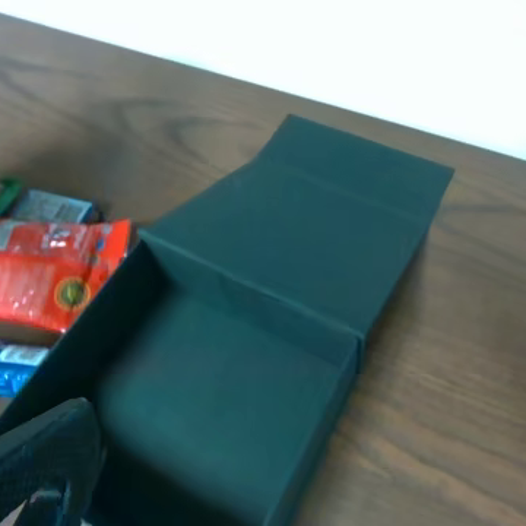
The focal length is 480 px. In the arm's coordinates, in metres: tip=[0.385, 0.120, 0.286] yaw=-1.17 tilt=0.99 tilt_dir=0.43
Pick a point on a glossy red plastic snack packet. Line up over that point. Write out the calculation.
Glossy red plastic snack packet: pixel (35, 272)
Where the gripper would land: (343, 521)
Error right in the image ≈ -0.265 m
Error up in the image ≈ 0.188 m
Image right, in the arm's axes = (cos(yaw), sin(yaw)) = (cos(-1.17), sin(-1.17)) = (0.390, -0.921)
Image up, in the arm's axes = (-sin(yaw), cos(yaw)) = (0.921, 0.390)
Move = error right × image right + error up × image up = -0.265 × (0.390, -0.921) + 0.188 × (0.921, 0.390) = (0.070, 0.317) m
Goal = tip + move = (0.385, 0.120) + (0.070, 0.317) = (0.455, 0.437) m
Distance to move = √(0.070² + 0.317²) = 0.325 m
Lined up already (within 0.02 m)? 0.325 ≥ 0.02, so no
